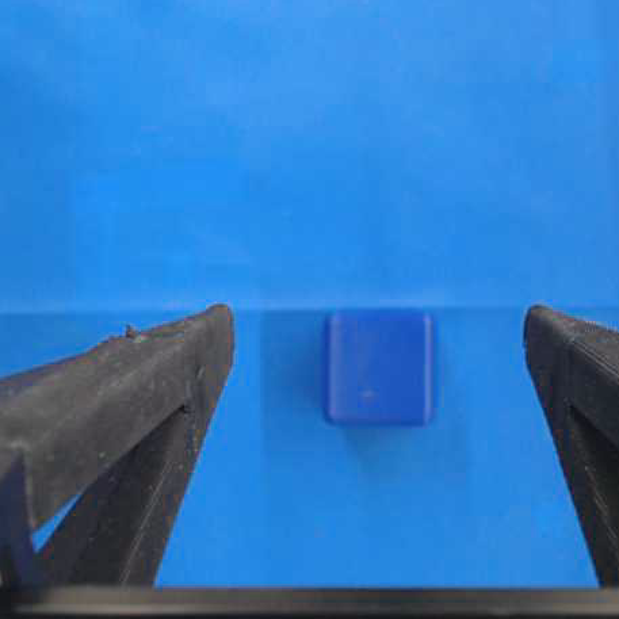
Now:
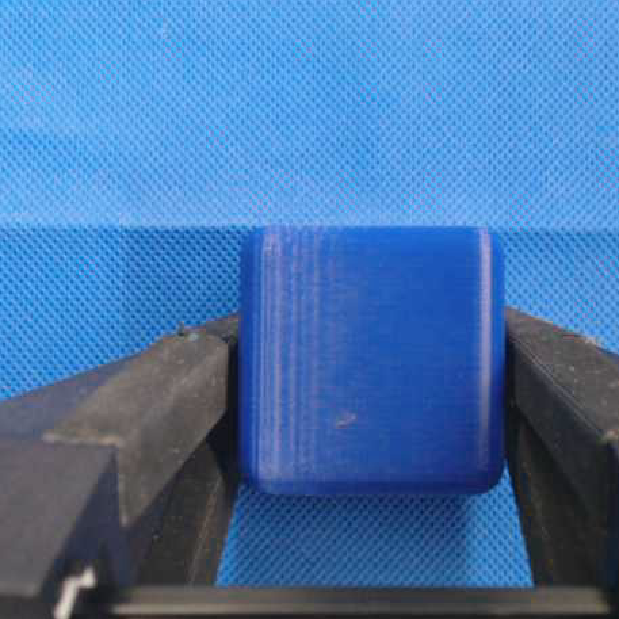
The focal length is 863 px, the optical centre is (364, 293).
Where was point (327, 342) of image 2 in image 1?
[358, 367]
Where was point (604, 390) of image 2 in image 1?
on the gripper
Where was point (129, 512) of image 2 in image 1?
on the gripper
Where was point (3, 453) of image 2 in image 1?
on the gripper
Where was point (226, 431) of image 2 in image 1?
on the gripper
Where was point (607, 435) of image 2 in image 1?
on the gripper
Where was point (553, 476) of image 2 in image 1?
on the gripper
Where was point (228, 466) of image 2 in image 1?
on the gripper
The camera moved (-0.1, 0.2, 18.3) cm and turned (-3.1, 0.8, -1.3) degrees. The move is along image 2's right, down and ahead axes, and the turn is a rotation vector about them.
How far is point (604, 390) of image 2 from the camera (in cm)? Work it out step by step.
Same point in image 1: it moves with the camera, so can't triangulate
Depth by eye: about 11.0 cm
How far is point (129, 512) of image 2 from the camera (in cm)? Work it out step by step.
Same point in image 1: it moves with the camera, so can't triangulate
Depth by eye: about 10.0 cm
